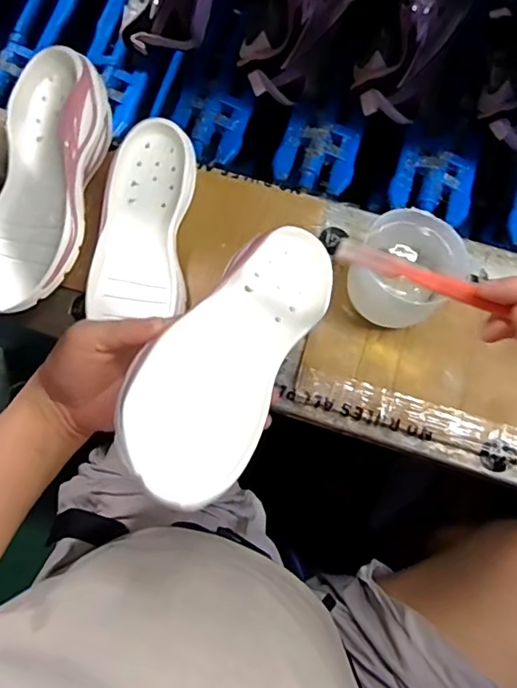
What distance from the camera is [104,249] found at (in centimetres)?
53.2

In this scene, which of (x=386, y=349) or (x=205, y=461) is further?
(x=386, y=349)

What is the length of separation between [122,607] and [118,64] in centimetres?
63.5

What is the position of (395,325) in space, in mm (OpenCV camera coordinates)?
(138, -19, 540)

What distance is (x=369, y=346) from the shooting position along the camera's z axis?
0.54m

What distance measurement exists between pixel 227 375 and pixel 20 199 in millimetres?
315

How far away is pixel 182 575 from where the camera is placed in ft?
1.35

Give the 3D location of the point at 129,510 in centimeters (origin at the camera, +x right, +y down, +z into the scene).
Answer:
(-13.9, 17.9, 56.3)

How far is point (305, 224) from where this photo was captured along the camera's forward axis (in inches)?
22.17

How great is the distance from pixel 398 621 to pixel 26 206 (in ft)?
1.81

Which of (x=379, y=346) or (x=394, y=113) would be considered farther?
(x=394, y=113)

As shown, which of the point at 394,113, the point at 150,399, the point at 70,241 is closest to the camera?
the point at 150,399

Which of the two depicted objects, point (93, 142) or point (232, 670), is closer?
point (232, 670)

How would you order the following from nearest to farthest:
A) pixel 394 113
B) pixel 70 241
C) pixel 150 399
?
pixel 150 399
pixel 70 241
pixel 394 113

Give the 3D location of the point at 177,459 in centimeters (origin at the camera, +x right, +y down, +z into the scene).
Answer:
(-5.0, 7.1, 32.4)

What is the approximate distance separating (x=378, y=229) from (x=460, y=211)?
175 millimetres

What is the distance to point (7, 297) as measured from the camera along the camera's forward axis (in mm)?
502

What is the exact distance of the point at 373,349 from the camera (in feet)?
1.77

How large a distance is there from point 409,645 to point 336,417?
217 mm

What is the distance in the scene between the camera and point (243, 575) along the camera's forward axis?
0.44 m

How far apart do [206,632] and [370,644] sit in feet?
0.71

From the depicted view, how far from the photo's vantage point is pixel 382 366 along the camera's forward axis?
1.763 feet

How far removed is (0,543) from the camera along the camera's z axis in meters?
0.40
